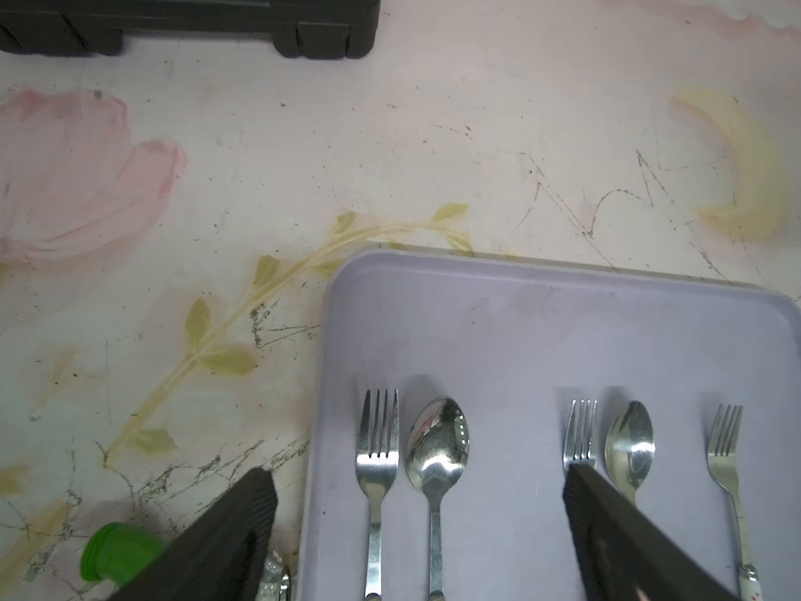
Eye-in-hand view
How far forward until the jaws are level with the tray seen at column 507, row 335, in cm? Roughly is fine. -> 13 centimetres
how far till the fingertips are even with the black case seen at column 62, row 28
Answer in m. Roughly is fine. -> 0.17 metres
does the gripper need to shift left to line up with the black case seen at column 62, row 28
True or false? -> True
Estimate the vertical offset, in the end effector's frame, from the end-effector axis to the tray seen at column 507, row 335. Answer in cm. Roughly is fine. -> 4 centimetres down
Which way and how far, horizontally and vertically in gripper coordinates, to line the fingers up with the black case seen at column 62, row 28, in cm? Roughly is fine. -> 20 centimetres left, then 13 centimetres up
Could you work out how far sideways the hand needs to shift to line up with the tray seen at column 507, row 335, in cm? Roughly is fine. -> 6 centimetres right
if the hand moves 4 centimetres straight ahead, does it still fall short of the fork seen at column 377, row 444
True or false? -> True
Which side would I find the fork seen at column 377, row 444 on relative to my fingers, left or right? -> Left
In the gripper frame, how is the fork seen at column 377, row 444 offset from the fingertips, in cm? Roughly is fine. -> 2 centimetres left, then 7 centimetres down, then 7 centimetres forward
